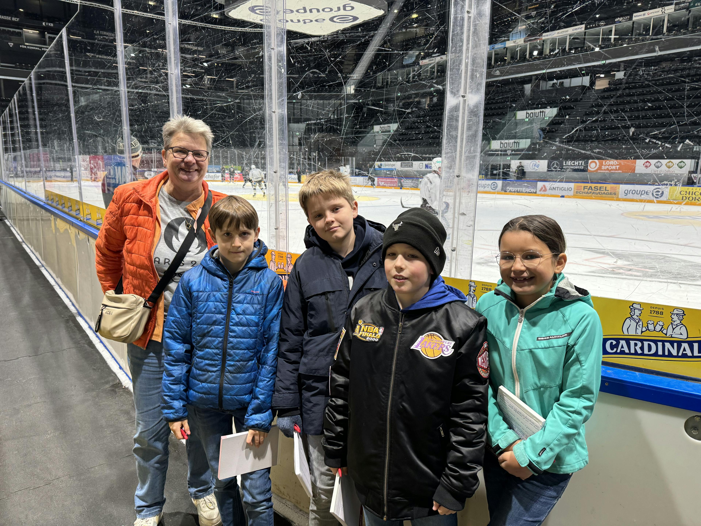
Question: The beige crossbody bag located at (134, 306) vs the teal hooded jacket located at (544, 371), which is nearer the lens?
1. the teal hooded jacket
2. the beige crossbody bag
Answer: 1

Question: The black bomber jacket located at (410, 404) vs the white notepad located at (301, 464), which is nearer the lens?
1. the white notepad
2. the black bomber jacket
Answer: 2

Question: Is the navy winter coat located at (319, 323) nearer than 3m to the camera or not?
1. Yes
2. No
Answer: 1

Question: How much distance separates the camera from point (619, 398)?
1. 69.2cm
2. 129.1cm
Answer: 2

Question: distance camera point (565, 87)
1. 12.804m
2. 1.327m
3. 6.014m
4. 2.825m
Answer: 2

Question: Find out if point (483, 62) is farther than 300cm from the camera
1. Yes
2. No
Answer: 2

